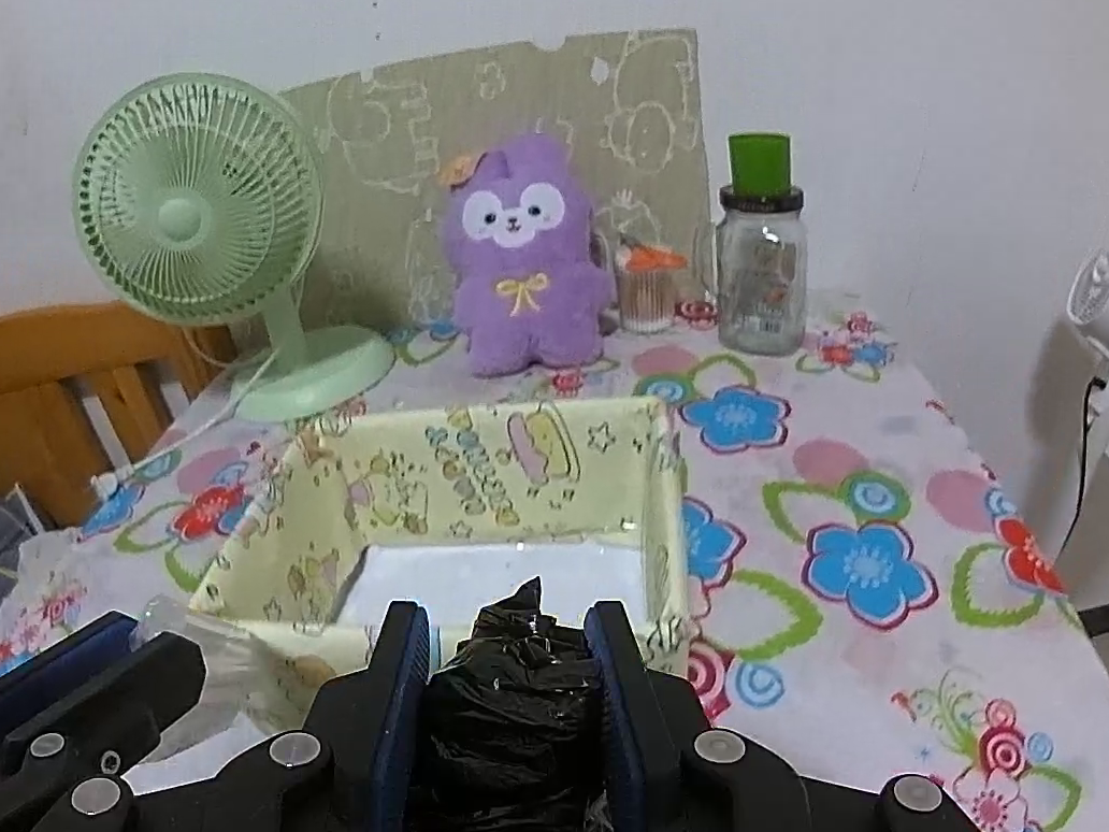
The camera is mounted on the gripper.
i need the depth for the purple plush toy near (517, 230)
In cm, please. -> 54.5 centimeters.
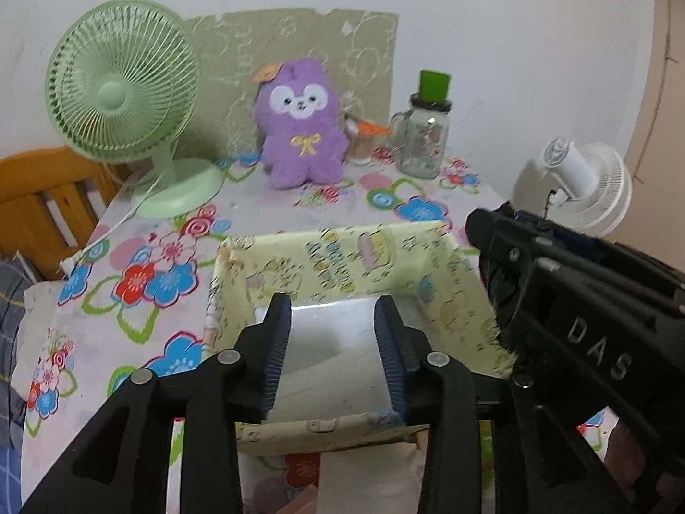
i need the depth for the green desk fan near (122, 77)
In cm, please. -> 23.4 centimeters.
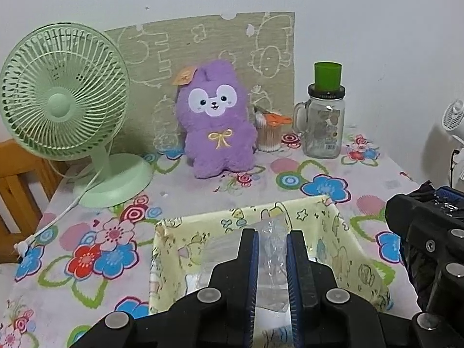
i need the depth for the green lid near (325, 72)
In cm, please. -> 52.1 centimeters.
